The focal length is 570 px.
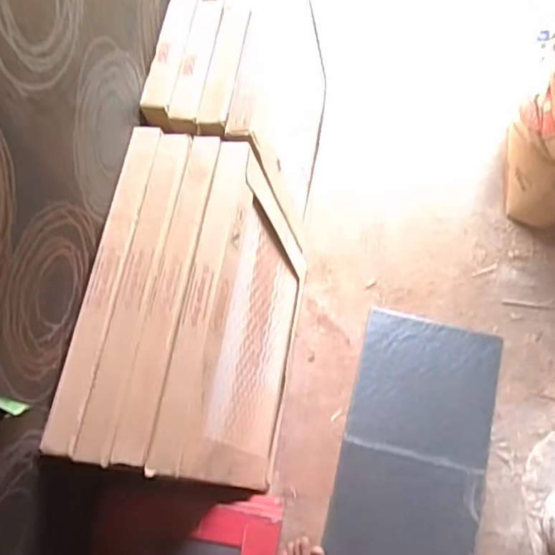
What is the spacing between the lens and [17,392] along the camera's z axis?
67.9cm

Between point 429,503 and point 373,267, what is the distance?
530 millimetres

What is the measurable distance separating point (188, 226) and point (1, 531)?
460 mm

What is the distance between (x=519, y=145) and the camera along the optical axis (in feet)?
4.089

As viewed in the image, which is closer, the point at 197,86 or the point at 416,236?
the point at 197,86

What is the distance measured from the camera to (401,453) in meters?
1.219

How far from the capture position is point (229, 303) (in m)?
0.869

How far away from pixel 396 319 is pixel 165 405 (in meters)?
0.688

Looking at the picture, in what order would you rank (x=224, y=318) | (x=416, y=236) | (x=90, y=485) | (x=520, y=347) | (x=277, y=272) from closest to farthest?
(x=224, y=318) → (x=90, y=485) → (x=277, y=272) → (x=520, y=347) → (x=416, y=236)

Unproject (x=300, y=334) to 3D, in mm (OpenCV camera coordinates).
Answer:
(53, 129, 1295)

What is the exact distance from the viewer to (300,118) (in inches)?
53.87

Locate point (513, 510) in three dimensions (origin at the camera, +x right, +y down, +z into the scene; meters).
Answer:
(0.482, 0.476, 1.168)

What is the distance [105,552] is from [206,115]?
764 mm

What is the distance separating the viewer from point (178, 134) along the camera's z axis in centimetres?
90.5

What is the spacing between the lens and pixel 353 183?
142.5 centimetres

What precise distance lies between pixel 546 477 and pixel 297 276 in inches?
25.91

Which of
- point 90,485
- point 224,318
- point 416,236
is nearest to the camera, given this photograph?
point 224,318

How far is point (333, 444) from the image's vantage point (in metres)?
1.227

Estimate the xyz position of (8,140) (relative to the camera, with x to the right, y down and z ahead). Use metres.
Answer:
(-0.273, -0.139, 0.579)

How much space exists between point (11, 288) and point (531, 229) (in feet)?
3.802

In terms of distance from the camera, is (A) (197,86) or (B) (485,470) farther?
(B) (485,470)

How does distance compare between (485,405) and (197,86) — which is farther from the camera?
(485,405)

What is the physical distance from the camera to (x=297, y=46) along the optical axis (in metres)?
1.342
